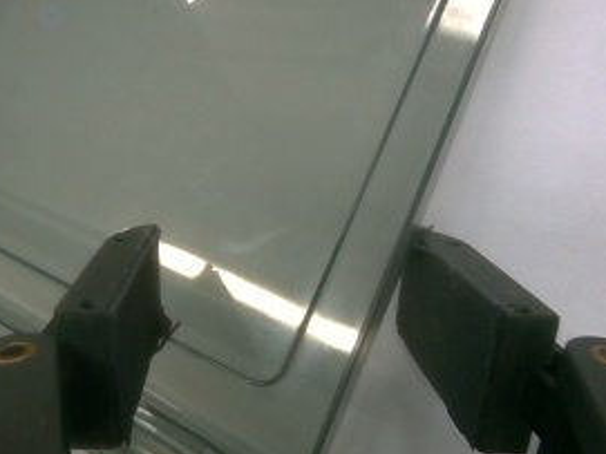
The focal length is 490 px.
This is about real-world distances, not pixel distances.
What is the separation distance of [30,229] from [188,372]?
0.076 metres

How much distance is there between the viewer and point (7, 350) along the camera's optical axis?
0.199 feet

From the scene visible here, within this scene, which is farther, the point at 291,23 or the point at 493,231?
the point at 291,23

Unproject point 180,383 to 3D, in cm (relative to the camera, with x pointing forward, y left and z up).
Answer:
(10.6, 2.8, -3.5)

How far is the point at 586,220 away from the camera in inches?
4.34

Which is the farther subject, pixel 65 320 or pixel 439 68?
pixel 439 68

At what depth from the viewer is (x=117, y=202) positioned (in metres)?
0.139

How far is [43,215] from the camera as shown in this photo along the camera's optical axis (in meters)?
0.144

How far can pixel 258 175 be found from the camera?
0.436 feet

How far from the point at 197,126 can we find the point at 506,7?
8.6 centimetres

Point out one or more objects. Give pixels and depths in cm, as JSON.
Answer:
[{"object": "lid", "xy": [155, 95], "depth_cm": 15.0}]

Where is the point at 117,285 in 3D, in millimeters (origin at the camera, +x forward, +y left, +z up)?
(72, 29, -9)

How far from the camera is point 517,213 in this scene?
0.114 metres

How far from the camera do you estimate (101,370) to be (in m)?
0.066

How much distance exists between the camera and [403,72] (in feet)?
0.425

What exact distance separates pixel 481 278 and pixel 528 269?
0.042 m

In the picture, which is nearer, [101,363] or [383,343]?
[101,363]

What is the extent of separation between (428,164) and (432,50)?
0.032 m
